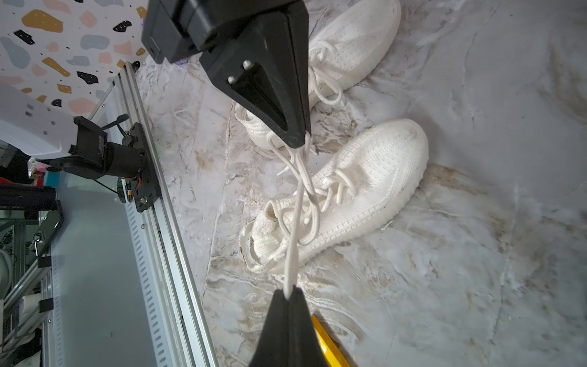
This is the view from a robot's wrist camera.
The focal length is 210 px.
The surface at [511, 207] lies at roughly 19.2 centimetres from the camera.
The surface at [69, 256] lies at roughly 55.5 centimetres from the camera.
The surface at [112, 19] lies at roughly 49.8 centimetres from the camera.
